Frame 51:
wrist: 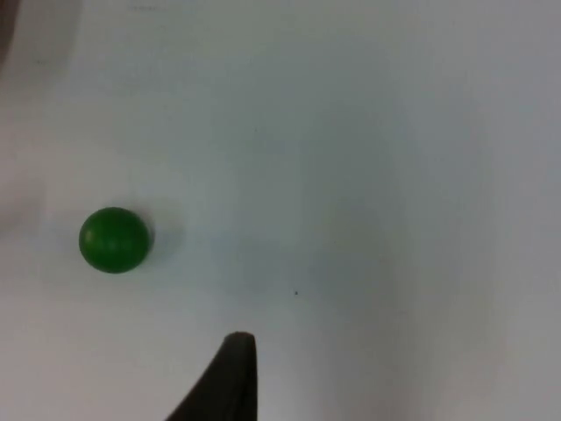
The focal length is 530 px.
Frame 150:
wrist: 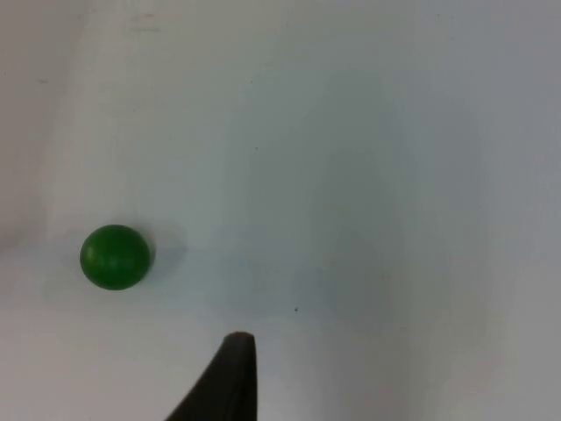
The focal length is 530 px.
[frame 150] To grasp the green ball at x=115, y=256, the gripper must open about four centimetres.
